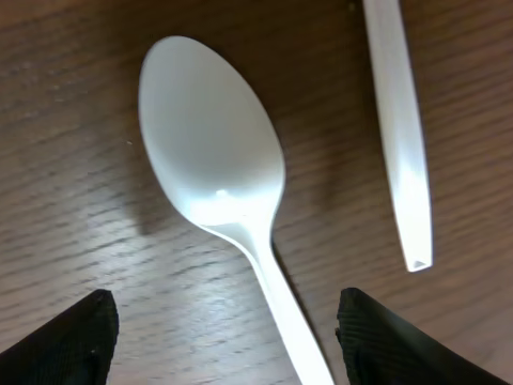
Which way does the long white handle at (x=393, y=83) travel if it's shoved outward, away from the photo's middle, left or right?
=> right
Would a leftward sideways sweep of the gripper, in the camera's view, be the direction that could clip the long white handle?
=> no
